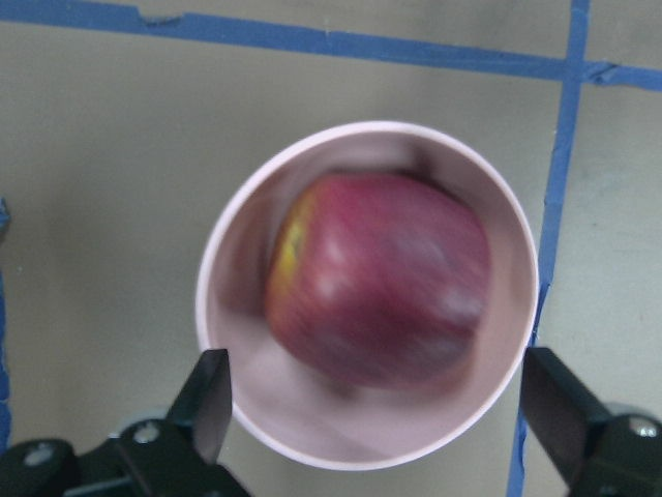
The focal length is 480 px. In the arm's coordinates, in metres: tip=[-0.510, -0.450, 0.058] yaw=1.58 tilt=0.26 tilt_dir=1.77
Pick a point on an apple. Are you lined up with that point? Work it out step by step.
Apple: pixel (375, 292)
Where the gripper would land: (374, 364)
Offset right in the image ≈ -0.001 m
Offset up in the image ≈ 0.026 m
Image right, in the arm's axes = (cos(yaw), sin(yaw)) = (cos(1.58), sin(1.58)) = (-0.009, 1.000)
Image up, in the arm's axes = (-sin(yaw), cos(yaw)) = (-1.000, -0.009)
Move = offset right × image right + offset up × image up = -0.001 × (-0.009, 1.000) + 0.026 × (-1.000, -0.009) = (-0.026, -0.001) m
New position = tip + move = (-0.510, -0.450) + (-0.026, -0.001) = (-0.536, -0.451) m
Distance to move = √((-0.026)² + (-0.001)²) = 0.026 m
Lined up (within 0.02 m)? 0.026 ≥ 0.02, so no
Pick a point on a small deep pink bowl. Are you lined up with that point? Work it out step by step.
Small deep pink bowl: pixel (321, 424)
Where the gripper would land: (374, 364)
Offset right in the image ≈ -0.014 m
Offset up in the image ≈ -0.030 m
Image right, in the arm's axes = (cos(yaw), sin(yaw)) = (cos(1.58), sin(1.58)) = (-0.009, 1.000)
Image up, in the arm's axes = (-sin(yaw), cos(yaw)) = (-1.000, -0.009)
Move = offset right × image right + offset up × image up = -0.014 × (-0.009, 1.000) + (-0.030) × (-1.000, -0.009) = (0.030, -0.014) m
New position = tip + move = (-0.510, -0.450) + (0.030, -0.014) = (-0.480, -0.464) m
Distance to move = √(0.030² + (-0.014)²) = 0.033 m
Lined up (within 0.02 m)? 0.033 ≥ 0.02, so no
